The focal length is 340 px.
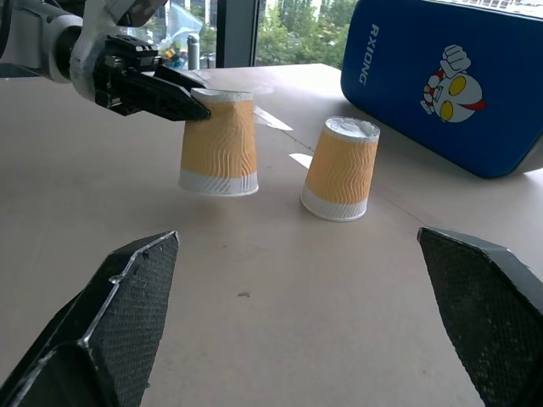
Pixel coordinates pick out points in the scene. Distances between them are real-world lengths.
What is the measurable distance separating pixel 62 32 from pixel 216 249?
0.240 metres

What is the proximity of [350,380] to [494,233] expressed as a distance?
0.234 meters

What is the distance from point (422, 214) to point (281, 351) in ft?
0.728

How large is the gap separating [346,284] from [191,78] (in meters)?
0.240

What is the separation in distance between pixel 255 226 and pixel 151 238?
21.7cm

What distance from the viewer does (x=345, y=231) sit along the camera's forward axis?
1.023ft

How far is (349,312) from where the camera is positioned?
0.235 metres

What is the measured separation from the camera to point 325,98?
63.4 centimetres

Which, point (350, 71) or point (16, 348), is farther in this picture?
point (350, 71)

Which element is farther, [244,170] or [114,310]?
[244,170]

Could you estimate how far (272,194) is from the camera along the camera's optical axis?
351 millimetres

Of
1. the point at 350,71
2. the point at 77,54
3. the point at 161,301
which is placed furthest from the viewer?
the point at 350,71

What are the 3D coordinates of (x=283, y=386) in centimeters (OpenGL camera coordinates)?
(0.9, -10.3, -18.8)

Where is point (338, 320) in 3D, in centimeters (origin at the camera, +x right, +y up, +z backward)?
(4.9, -8.0, -22.8)

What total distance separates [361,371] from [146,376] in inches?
6.34

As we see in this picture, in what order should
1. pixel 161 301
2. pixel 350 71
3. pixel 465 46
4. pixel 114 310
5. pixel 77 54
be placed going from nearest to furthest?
pixel 114 310 → pixel 161 301 → pixel 77 54 → pixel 465 46 → pixel 350 71

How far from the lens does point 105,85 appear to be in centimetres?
28.8

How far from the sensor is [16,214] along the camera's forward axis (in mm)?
284

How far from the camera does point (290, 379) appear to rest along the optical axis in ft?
0.627

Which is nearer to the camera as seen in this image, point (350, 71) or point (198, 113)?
point (198, 113)

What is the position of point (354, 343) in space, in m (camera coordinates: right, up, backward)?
(0.056, -0.090, -0.213)

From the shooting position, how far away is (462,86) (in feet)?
1.392

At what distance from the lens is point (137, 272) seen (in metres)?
0.074
